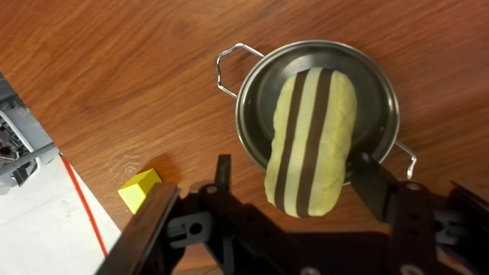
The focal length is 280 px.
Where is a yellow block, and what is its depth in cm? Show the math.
Position in the image: (140, 189)
Opposite edges: (125, 203), (156, 172)
Apparent size = sqrt((156 - 125)^2 + (203 - 172)^2) = 44 px
Physical size ≈ 4.1 cm
Depth = focal length * physical size / apparent size = 280 * 4.1 / 44 = 26.1 cm
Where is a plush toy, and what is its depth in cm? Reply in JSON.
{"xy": [311, 141], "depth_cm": 15.5}
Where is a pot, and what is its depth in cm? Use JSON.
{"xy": [368, 92], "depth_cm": 16.8}
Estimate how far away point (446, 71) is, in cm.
17.2
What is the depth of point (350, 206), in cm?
23.1
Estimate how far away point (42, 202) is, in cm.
169.6
